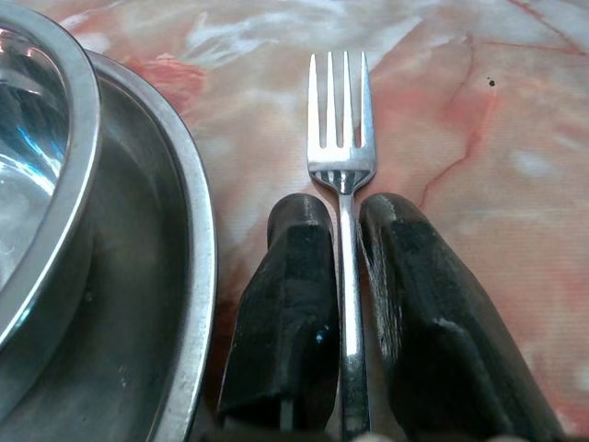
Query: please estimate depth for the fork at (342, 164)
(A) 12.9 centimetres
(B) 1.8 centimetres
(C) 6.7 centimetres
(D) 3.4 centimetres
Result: A
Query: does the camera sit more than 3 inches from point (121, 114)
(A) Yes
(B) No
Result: A
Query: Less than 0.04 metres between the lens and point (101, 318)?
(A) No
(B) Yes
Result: A
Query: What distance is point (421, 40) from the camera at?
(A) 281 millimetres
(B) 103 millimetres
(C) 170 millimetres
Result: C
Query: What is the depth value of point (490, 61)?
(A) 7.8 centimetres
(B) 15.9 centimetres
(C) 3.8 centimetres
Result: B
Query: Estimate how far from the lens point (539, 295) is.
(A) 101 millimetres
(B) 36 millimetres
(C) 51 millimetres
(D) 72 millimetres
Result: A
